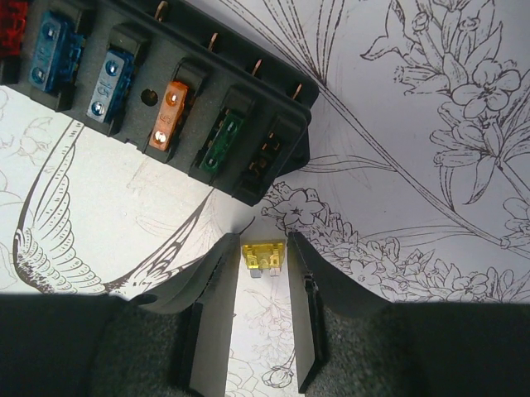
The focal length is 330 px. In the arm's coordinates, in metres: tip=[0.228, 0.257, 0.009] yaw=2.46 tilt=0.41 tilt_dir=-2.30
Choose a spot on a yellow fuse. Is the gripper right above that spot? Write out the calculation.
Yellow fuse: pixel (263, 257)
Spot straight below the gripper: (255, 236)
Error right in the image ≈ 0.004 m
Error up in the image ≈ -0.010 m
Image right, in the arm's axes = (cos(yaw), sin(yaw)) = (cos(2.46), sin(2.46)) = (-0.777, 0.630)
Image up, in the arm's axes = (-sin(yaw), cos(yaw)) = (-0.630, -0.777)
Move = error right × image right + error up × image up = 0.004 × (-0.777, 0.630) + (-0.010) × (-0.630, -0.777) = (0.003, 0.010) m
New position = tip + move = (0.228, 0.257) + (0.003, 0.010) = (0.231, 0.267) m
Distance to move = √(0.003² + 0.010²) = 0.010 m
Lined up (within 0.02 m)? 0.010 < 0.02, so yes
